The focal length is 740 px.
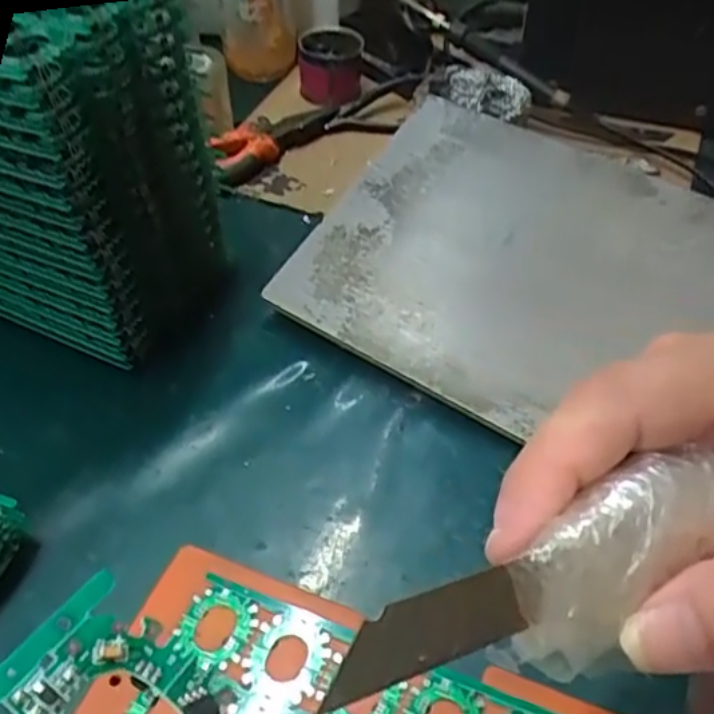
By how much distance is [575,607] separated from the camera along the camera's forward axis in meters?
0.14

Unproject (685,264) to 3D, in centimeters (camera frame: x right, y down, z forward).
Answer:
(19.2, -5.4, 43.4)

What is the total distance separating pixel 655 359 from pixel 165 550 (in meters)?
0.27

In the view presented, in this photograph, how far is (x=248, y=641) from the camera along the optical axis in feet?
1.03

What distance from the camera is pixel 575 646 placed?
0.15 metres

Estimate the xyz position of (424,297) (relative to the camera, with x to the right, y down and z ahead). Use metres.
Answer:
(0.040, -0.035, 0.437)

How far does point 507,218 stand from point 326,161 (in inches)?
7.25

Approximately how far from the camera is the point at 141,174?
0.38m

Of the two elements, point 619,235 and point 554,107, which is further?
point 554,107

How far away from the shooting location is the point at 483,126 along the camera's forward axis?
0.49 m

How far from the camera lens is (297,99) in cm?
64.9

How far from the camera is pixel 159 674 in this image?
122mm

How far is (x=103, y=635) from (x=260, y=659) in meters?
0.20

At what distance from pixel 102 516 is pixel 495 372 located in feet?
0.72

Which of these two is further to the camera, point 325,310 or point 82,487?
point 325,310

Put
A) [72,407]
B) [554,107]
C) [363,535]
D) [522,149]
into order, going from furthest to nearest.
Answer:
1. [554,107]
2. [522,149]
3. [72,407]
4. [363,535]

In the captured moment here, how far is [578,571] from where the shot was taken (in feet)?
0.47

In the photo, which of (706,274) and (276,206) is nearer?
(706,274)

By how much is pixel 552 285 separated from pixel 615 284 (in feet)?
0.12

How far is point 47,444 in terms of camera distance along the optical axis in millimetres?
402

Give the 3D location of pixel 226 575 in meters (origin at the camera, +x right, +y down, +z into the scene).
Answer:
(-0.059, 0.098, 0.334)

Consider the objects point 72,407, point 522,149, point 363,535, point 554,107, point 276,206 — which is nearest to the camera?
point 363,535

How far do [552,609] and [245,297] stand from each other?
368 mm
